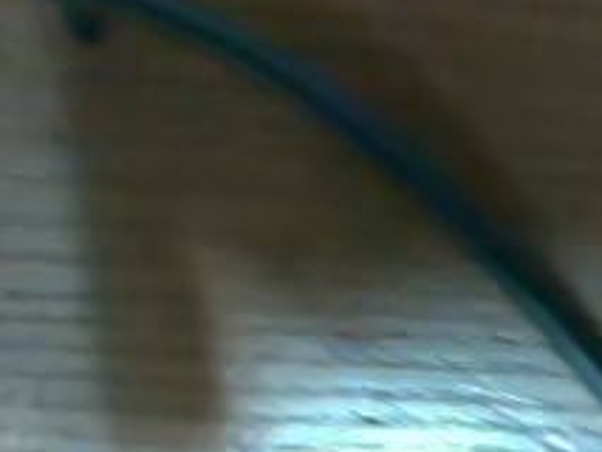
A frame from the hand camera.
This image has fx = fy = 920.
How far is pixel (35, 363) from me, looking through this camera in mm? Approximately 114 mm.
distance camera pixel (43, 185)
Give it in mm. Approximately 109 mm.
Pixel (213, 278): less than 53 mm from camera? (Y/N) N.
